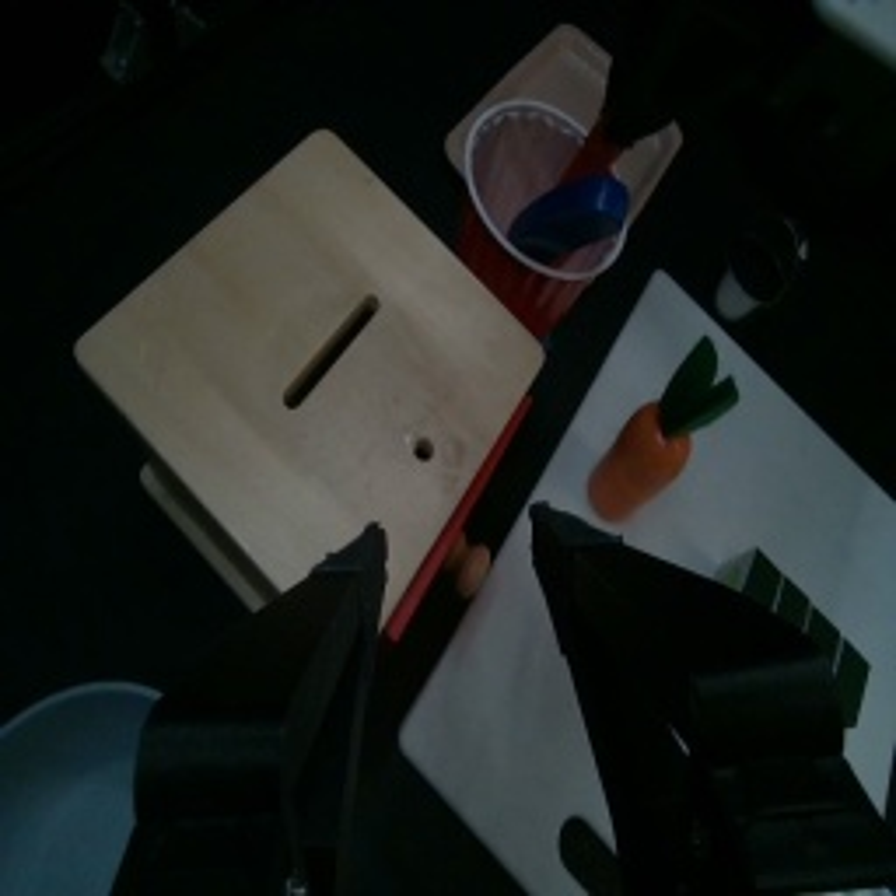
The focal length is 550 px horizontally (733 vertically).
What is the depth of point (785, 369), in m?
0.47
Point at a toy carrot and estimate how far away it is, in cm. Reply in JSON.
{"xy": [656, 449], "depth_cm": 31.0}
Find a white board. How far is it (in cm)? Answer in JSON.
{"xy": [719, 561], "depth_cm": 39.0}
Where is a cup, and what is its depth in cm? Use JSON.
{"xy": [530, 169], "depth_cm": 35.5}
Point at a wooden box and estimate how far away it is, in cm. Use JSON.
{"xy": [302, 351], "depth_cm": 24.0}
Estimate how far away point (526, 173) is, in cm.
35.7
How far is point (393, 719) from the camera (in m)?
0.30
